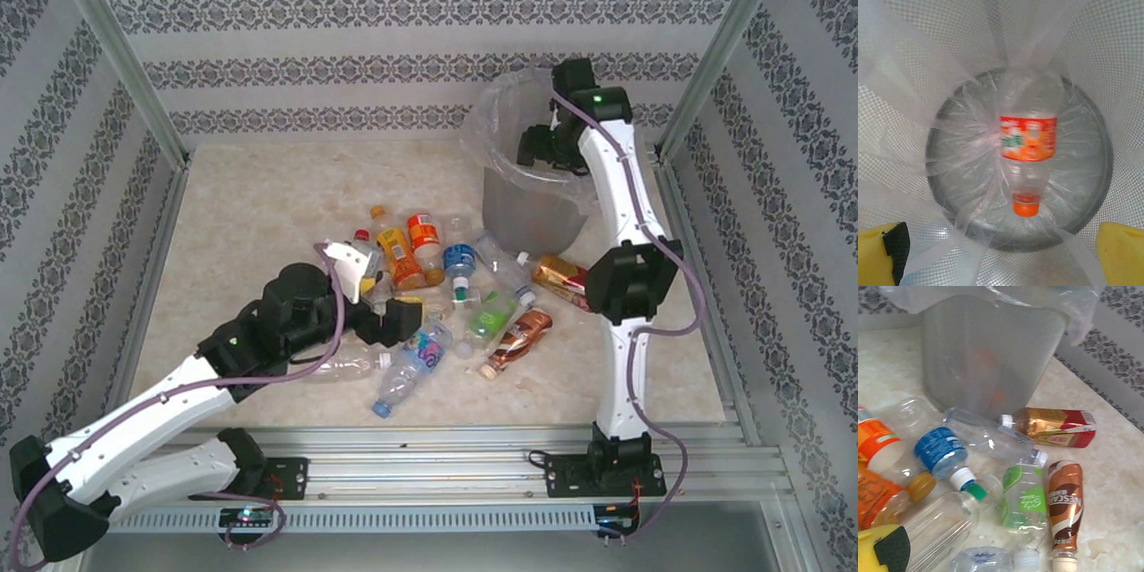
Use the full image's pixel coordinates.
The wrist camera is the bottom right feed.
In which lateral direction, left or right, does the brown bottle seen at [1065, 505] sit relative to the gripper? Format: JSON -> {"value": "right"}
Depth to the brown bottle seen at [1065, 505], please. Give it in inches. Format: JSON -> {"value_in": 14.8}
